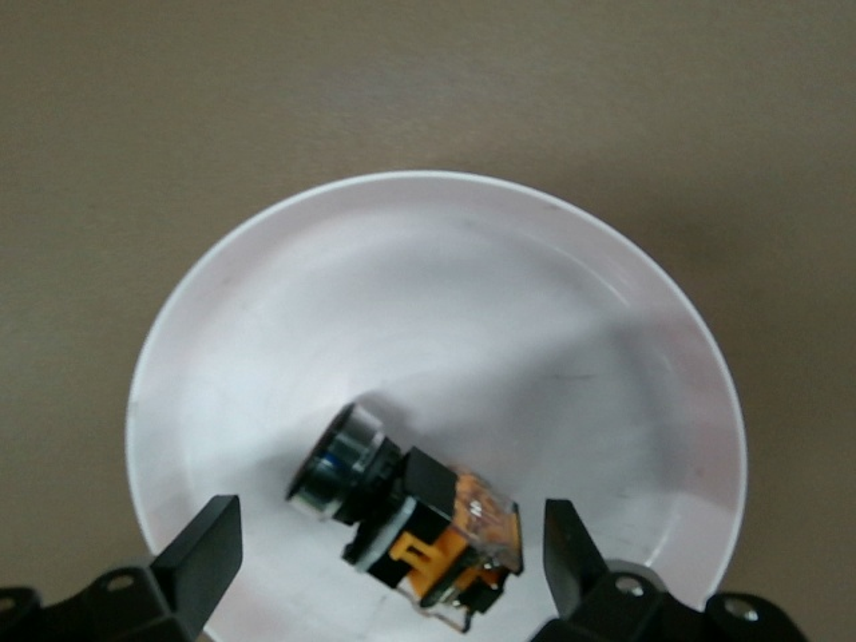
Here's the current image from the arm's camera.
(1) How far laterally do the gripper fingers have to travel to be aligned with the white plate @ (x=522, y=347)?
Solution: Right by 0.039 m.
